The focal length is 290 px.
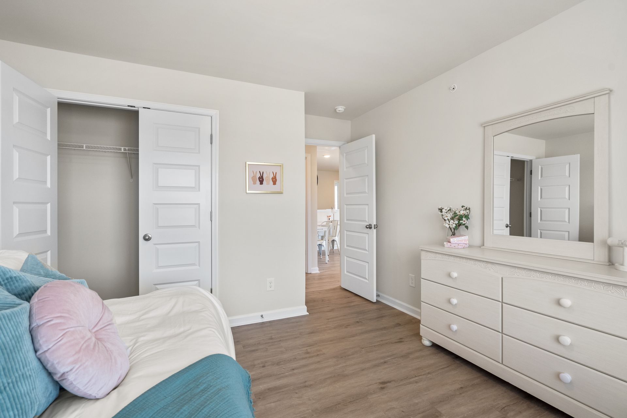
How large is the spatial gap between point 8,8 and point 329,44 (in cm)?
229

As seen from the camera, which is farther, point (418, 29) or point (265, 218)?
point (265, 218)

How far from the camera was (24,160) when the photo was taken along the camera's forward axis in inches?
80.8

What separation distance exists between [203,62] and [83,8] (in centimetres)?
93

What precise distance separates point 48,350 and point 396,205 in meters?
3.43

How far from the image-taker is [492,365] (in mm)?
2055

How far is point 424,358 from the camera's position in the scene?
7.93 feet

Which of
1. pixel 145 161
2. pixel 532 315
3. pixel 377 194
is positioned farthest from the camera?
pixel 377 194

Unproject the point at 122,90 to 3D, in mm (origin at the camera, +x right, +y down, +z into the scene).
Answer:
(-1798, -1117, 2729)

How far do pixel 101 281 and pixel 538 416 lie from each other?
3869mm

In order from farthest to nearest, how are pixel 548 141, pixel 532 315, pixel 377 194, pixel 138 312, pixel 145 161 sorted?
1. pixel 377 194
2. pixel 145 161
3. pixel 548 141
4. pixel 532 315
5. pixel 138 312

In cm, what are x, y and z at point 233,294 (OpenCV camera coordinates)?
(-86, 92, 313)

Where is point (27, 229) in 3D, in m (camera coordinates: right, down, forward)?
(-2.05, 0.14, 2.07)

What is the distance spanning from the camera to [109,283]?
3.09 meters

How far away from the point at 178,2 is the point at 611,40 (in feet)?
9.24

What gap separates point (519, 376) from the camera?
6.21ft

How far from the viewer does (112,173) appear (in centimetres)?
311

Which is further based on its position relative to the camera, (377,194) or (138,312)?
(377,194)

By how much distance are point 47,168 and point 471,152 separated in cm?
365

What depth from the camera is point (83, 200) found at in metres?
3.01

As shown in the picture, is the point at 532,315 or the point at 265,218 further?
the point at 265,218

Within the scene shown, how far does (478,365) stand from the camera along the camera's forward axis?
7.07 feet

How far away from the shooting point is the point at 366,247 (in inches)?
152
